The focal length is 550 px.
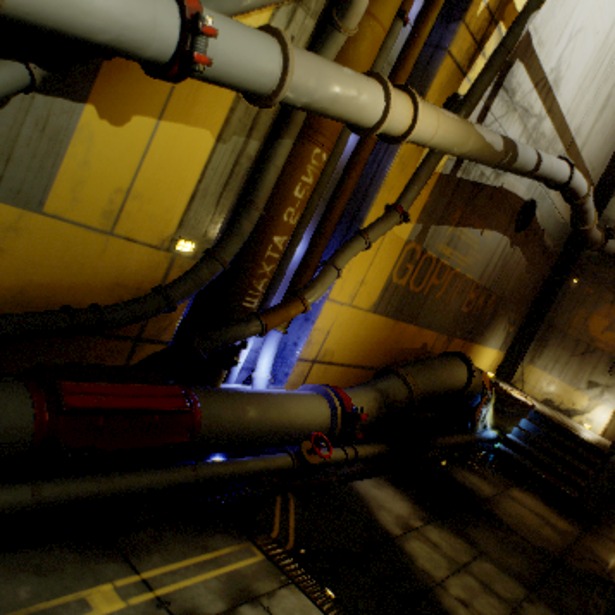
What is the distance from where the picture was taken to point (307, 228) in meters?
8.24

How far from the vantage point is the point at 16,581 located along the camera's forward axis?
388 cm

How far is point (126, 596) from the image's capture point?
4086mm

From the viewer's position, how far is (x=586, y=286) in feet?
49.0

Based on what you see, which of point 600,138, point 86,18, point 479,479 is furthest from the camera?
point 600,138

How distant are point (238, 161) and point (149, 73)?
6.84ft

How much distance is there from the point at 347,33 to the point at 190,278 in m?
3.09

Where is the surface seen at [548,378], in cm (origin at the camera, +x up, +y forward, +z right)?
(-206, 1518, 707)

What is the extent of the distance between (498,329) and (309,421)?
29.5 ft

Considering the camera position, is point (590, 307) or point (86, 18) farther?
point (590, 307)

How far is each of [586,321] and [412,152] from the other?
9.42 meters

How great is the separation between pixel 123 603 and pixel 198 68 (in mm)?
3761

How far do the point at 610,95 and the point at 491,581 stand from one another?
1199 cm

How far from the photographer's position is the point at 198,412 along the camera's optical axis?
19.3ft

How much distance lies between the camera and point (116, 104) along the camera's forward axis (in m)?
5.22

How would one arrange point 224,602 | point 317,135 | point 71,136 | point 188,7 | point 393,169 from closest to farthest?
point 188,7
point 224,602
point 71,136
point 317,135
point 393,169

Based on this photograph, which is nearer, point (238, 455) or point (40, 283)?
point (40, 283)

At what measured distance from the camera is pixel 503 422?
535 inches

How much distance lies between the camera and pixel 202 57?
156 inches

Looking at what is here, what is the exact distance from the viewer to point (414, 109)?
6.07m

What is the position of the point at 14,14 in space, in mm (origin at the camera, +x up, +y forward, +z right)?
(1635, 3450, -1603)

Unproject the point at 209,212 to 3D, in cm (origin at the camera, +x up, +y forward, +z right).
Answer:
(104, 638, -104)

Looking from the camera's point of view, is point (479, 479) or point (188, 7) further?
point (479, 479)
